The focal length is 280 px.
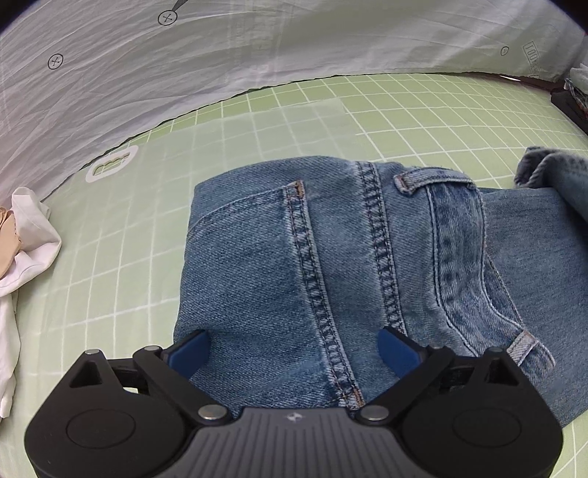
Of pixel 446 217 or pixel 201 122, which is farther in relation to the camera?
pixel 201 122

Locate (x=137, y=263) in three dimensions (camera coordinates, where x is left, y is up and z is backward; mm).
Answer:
(138, 3, -217)

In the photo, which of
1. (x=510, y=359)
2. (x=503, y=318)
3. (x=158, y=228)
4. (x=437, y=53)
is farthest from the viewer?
(x=437, y=53)

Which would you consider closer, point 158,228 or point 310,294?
point 310,294

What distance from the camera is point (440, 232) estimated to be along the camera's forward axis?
0.434ft

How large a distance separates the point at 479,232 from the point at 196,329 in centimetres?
16.8

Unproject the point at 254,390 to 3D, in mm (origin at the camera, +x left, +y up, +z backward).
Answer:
(20, -63, -130)

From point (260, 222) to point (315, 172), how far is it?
0.040m

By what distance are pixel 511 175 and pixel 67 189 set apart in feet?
1.968

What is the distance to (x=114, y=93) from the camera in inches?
11.47

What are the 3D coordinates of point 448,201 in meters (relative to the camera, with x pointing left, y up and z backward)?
(-0.084, 0.036, -0.130)

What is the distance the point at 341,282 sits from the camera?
138mm

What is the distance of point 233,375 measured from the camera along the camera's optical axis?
5.33 inches

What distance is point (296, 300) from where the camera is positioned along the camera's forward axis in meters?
0.140

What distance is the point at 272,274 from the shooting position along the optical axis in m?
0.136

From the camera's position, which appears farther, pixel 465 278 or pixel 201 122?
pixel 201 122

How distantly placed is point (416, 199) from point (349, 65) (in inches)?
14.17

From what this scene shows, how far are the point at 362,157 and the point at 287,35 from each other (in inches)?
10.11

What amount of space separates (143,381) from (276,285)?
7.8 centimetres

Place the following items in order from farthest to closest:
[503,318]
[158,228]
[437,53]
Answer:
[437,53] > [158,228] > [503,318]

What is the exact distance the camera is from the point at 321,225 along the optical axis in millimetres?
138

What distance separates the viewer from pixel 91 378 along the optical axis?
0.073 m

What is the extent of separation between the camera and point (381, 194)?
5.28 inches
